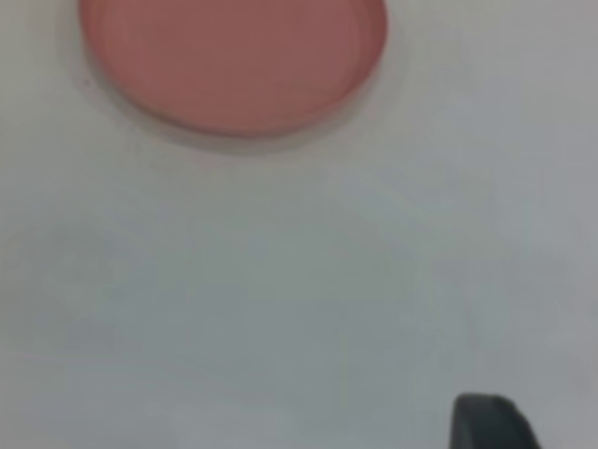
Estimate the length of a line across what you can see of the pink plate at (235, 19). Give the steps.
Physical span ≈ 20.3 cm
Edges: (81, 19), (387, 19)
Span in the image = 387 - 81 = 306 px
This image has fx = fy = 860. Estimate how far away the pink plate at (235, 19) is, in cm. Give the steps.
Depth = focal length · physical span / span in the image = 860 · 20.3 / 306 = 57.1 cm
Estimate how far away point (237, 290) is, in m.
0.48
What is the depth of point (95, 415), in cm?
43.6
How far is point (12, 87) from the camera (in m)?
0.54
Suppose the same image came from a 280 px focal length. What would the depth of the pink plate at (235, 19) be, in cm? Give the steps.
Depth = focal length · physical span / span in the image = 280 · 20.3 / 306 = 18.6 cm
